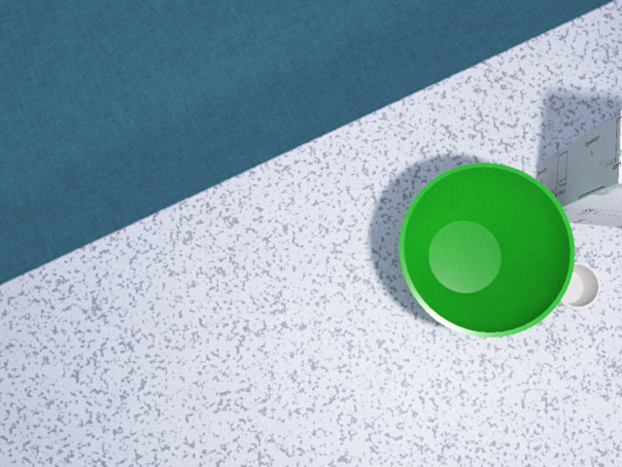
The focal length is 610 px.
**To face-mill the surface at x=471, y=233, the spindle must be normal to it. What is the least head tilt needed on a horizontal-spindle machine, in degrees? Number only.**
90

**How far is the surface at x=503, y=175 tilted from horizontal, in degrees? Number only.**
81

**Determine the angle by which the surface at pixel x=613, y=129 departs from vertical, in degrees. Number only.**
0

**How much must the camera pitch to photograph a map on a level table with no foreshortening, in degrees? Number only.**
8

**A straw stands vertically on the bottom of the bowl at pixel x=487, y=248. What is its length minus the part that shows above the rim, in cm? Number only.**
8.0

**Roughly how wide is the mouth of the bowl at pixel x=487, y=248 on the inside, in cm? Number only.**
15.1

